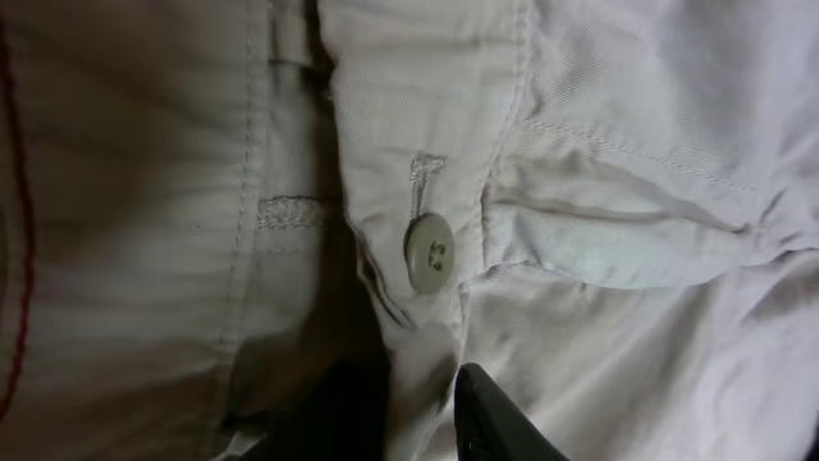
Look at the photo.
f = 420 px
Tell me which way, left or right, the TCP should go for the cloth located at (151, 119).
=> left
